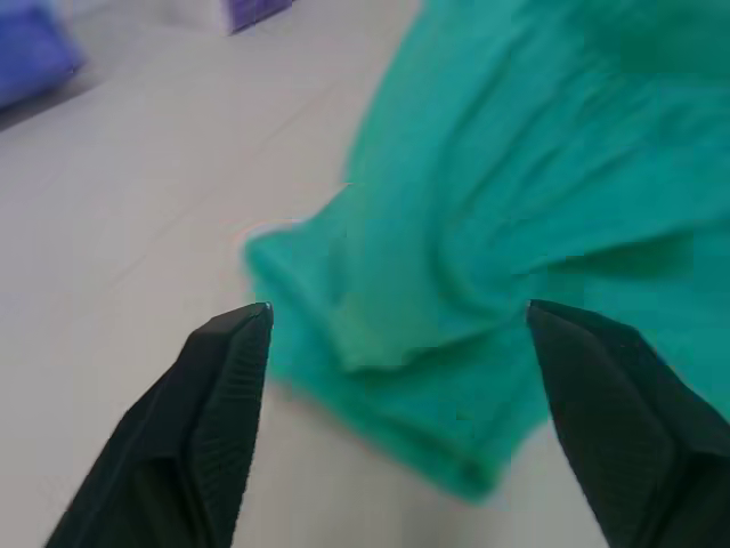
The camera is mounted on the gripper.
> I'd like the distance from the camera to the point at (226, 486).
6.9 cm
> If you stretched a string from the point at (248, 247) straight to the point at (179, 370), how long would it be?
15.4 cm
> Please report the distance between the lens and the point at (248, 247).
21.8 cm
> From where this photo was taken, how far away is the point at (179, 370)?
6.9 cm
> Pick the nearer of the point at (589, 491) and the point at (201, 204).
The point at (589, 491)
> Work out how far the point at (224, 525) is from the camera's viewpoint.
6.8 cm
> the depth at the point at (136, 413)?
6.4 cm
